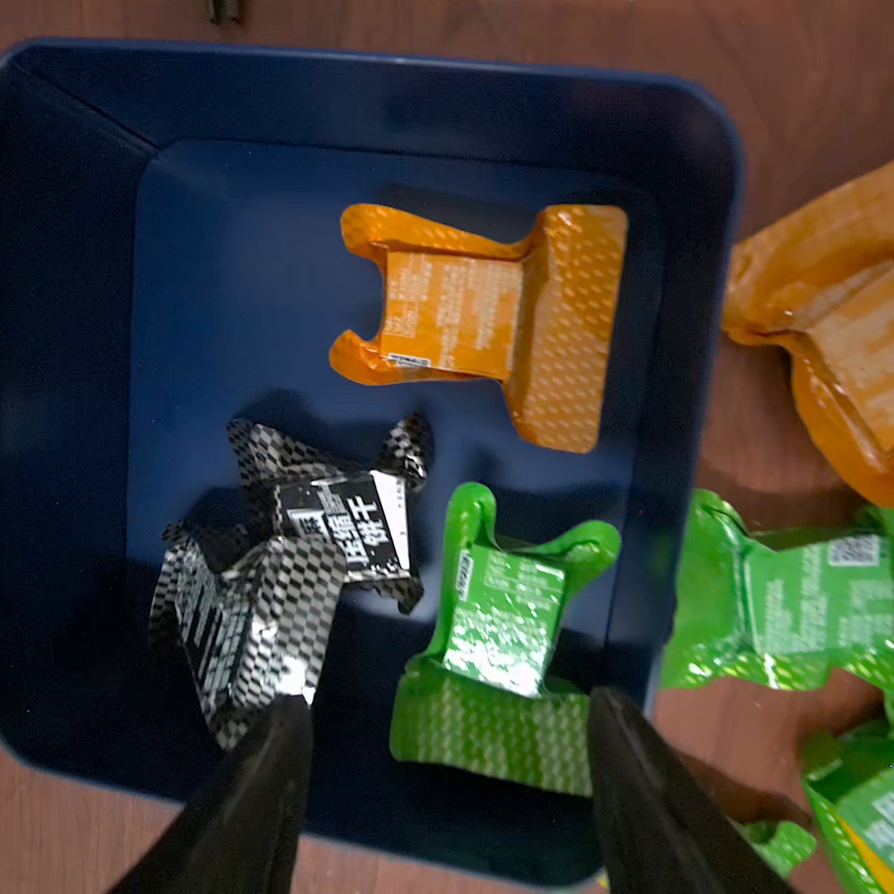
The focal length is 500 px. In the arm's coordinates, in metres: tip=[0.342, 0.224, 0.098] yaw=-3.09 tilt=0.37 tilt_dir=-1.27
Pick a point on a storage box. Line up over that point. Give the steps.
Storage box: at (55, 388)
Spot straight below the gripper: (481, 590)
Offset right in the image: about -0.135 m
Offset up in the image: about 0.059 m
Image right, in the arm's axes = (cos(yaw), sin(yaw)) = (cos(-3.09), sin(-3.09)) = (-0.999, -0.052)
Image up, in the arm's axes = (-sin(yaw), cos(yaw)) = (0.052, -0.999)
Move = offset right * image right + offset up * image up = -0.135 * (-0.999, -0.052) + 0.059 * (0.052, -0.999) = (0.138, -0.052) m
Goal = tip + move = (0.342, 0.224) + (0.138, -0.052) = (0.480, 0.172) m
Distance to move = sqrt(0.138^2 + (-0.052)^2) = 0.147 m
Lined up before moving (within 0.02 m)? 0.147 >= 0.02, so no
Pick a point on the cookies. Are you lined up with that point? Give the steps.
Cookies: at (480, 311)
Spot straight below the gripper: (481, 590)
Offset right in the image: about -0.001 m
Offset up in the image: about 0.082 m
Image right, in the arm's axes = (cos(yaw), sin(yaw)) = (cos(-3.09), sin(-3.09)) = (-0.999, -0.052)
Image up, in the arm's axes = (-sin(yaw), cos(yaw)) = (0.052, -0.999)
Move = offset right * image right + offset up * image up = -0.001 * (-0.999, -0.052) + 0.082 * (0.052, -0.999) = (0.005, -0.082) m
Goal = tip + move = (0.342, 0.224) + (0.005, -0.082) = (0.347, 0.142) m
Distance to move = sqrt(0.005^2 + (-0.082)^2) = 0.082 m
Lined up (within 0.02 m)? 0.082 >= 0.02, so no
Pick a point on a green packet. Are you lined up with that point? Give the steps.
Green packet: at (505, 612)
Spot straight below the gripper: (481, 590)
Offset right in the image: about 0.008 m
Offset up in the image: about -0.005 m
Image right, in the arm's axes = (cos(yaw), sin(yaw)) = (cos(-3.09), sin(-3.09)) = (-0.999, -0.052)
Image up, in the arm's axes = (-sin(yaw), cos(yaw)) = (0.052, -0.999)
Move = offset right * image right + offset up * image up = 0.008 * (-0.999, -0.052) + (-0.005) * (0.052, -0.999) = (-0.008, 0.005) m
Goal = tip + move = (0.342, 0.224) + (-0.008, 0.005) = (0.334, 0.229) m
Distance to move = sqrt((-0.008)^2 + 0.005^2) = 0.009 m
Lined up (within 0.02 m)? 0.009 < 0.02, so yes
